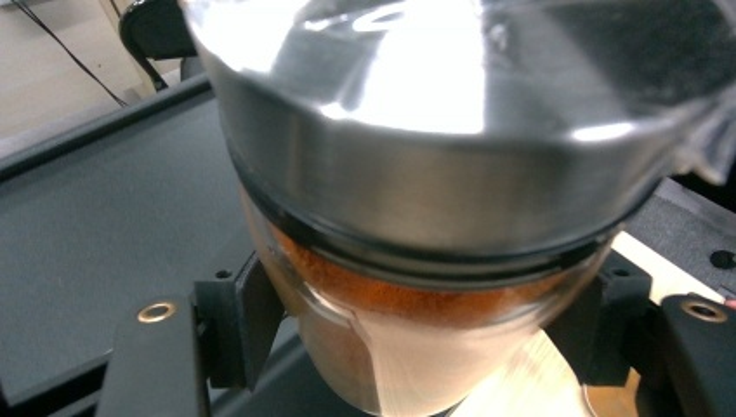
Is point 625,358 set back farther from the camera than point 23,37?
nope

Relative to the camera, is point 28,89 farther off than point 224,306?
yep

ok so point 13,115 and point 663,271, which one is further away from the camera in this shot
point 13,115

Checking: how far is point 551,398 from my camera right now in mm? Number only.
395

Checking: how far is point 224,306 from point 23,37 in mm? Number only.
1627

